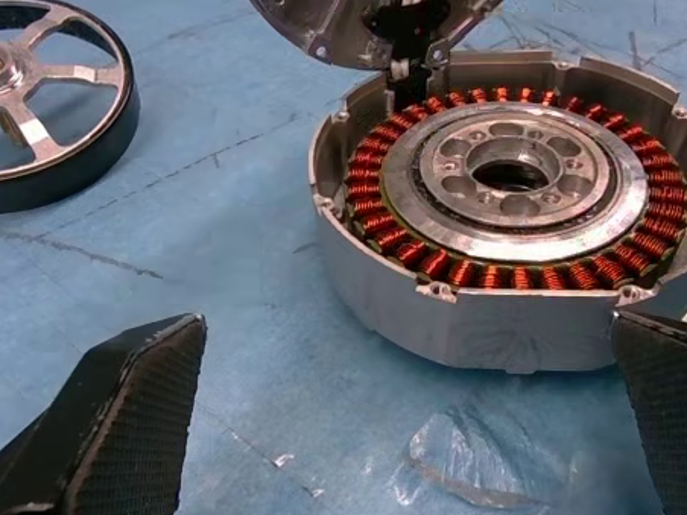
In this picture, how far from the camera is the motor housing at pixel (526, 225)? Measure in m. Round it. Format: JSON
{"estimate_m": 0.13}
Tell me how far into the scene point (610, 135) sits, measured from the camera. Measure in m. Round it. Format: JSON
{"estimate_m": 0.15}
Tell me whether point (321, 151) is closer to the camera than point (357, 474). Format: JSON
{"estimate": false}
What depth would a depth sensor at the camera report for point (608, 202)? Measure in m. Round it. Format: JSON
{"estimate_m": 0.13}
